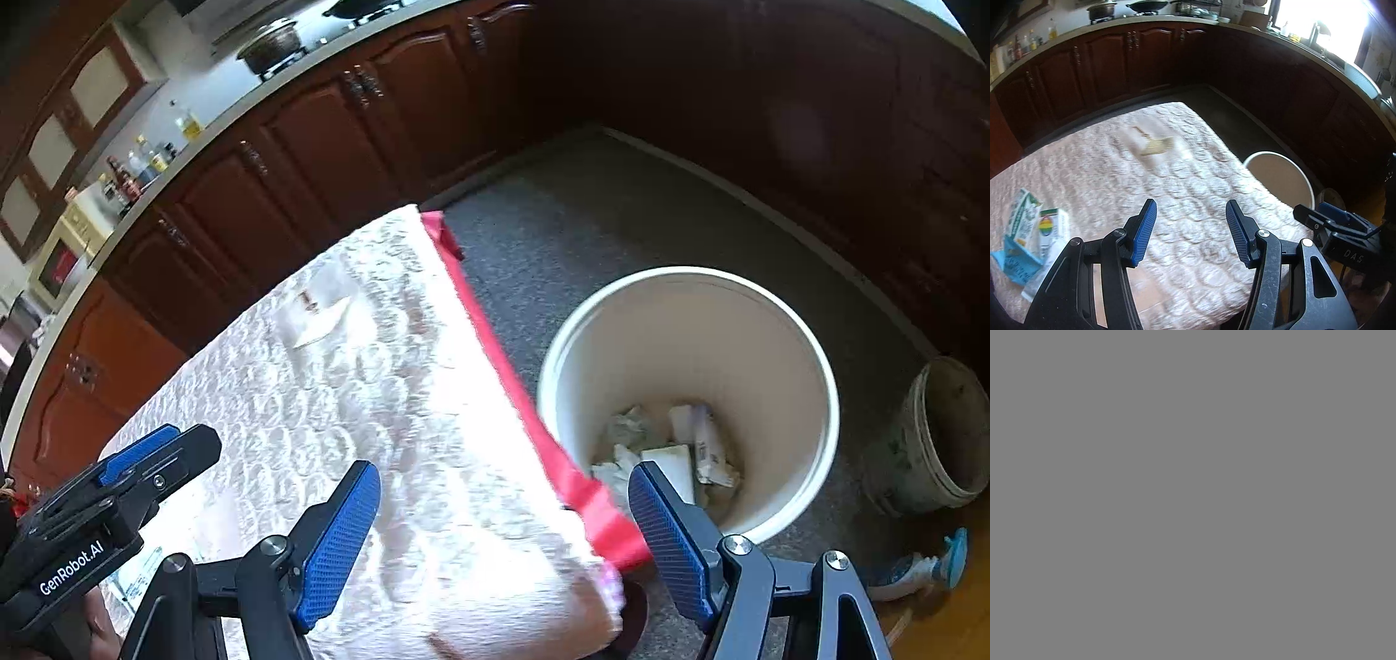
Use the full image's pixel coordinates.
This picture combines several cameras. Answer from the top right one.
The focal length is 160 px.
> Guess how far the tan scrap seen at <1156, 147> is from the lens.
Approx. 29.5 cm.
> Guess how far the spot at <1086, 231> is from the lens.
Approx. 18.4 cm.
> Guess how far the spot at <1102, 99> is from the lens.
Approx. 103.2 cm.
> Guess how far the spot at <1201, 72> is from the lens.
Approx. 139.5 cm.
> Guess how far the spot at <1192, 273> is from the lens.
Approx. 16.4 cm.
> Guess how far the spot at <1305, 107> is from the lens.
Approx. 81.0 cm.
